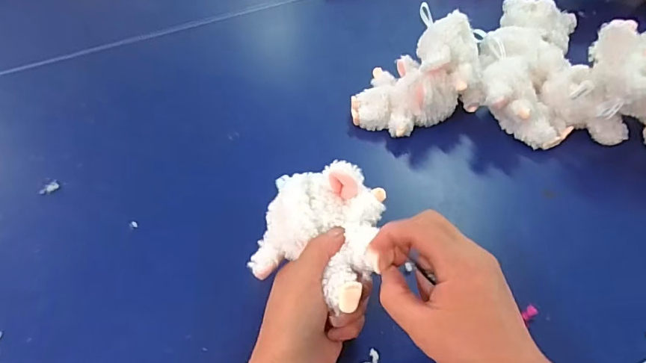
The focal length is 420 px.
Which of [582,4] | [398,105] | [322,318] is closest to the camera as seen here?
[322,318]

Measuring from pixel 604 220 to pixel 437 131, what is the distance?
0.666 feet

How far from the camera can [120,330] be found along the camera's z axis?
384mm

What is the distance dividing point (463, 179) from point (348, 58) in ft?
0.97

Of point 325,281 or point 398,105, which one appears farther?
point 398,105

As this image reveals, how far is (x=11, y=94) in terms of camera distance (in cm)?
60.8

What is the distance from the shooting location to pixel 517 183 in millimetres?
471

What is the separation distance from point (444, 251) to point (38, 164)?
0.51 m

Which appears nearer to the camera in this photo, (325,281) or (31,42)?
(325,281)

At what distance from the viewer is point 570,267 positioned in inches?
15.77

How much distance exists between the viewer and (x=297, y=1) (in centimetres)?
78.8

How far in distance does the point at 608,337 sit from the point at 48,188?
60.1cm

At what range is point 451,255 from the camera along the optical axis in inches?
10.46

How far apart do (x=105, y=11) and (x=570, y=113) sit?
2.983 ft

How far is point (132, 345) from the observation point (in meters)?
0.37

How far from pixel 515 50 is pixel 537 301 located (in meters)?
0.33

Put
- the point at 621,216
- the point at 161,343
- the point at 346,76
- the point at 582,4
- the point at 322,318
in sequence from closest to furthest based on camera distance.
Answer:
1. the point at 322,318
2. the point at 161,343
3. the point at 621,216
4. the point at 346,76
5. the point at 582,4

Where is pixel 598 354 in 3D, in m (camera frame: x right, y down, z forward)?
(0.224, 0.141, 0.341)

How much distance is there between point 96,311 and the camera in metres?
0.40

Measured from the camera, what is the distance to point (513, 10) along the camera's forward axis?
631mm

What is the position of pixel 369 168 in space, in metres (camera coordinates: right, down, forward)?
(0.055, -0.015, 0.491)

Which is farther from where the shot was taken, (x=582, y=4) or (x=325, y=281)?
(x=582, y=4)

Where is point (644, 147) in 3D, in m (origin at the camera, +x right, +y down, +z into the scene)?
(0.371, -0.039, 0.485)
